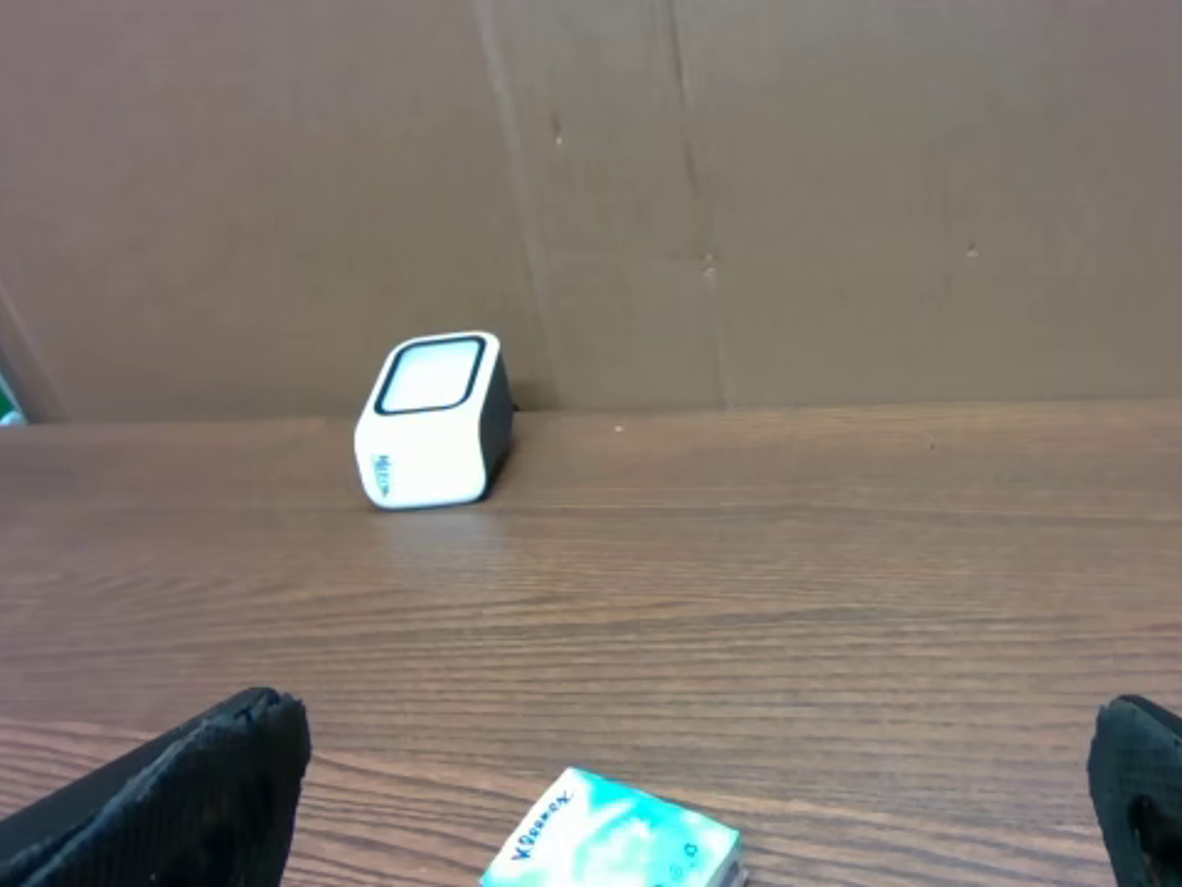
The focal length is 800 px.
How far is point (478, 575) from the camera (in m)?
0.473
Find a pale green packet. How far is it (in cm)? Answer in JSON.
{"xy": [602, 836], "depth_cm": 26.5}
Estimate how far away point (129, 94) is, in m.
0.674
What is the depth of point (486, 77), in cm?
58.7
